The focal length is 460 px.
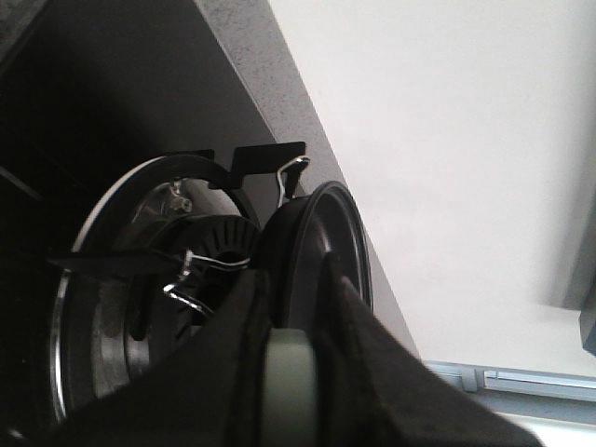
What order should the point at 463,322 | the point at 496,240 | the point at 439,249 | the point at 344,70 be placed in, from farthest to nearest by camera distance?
1. the point at 463,322
2. the point at 439,249
3. the point at 496,240
4. the point at 344,70

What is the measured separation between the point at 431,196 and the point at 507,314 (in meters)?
0.385

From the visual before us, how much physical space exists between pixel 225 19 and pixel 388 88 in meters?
0.179

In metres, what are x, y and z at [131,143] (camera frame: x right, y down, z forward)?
(-0.086, -0.030, 0.236)

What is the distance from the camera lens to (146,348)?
0.672 feet

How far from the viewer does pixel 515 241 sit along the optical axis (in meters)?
0.627

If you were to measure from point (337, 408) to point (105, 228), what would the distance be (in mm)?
141

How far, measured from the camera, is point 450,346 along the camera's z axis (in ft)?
3.417

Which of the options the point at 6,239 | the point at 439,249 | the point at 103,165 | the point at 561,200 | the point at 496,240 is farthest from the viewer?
the point at 439,249

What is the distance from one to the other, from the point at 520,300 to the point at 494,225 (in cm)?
24.3

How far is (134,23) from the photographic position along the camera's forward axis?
242 millimetres

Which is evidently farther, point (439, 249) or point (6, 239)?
point (439, 249)

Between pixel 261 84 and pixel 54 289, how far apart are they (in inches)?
9.67

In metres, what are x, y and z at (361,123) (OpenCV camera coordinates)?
(0.068, -0.086, 0.493)

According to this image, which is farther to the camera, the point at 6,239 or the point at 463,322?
the point at 463,322

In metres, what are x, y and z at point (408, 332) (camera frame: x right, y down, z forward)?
(0.241, 0.286, 1.010)

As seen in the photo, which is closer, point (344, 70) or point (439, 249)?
point (344, 70)

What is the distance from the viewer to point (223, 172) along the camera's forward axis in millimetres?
280

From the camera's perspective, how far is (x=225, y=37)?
333 mm

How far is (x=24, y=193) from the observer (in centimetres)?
18.0

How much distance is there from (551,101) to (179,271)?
1.263 ft

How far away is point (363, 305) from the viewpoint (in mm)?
103

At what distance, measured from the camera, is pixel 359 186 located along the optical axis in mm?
596
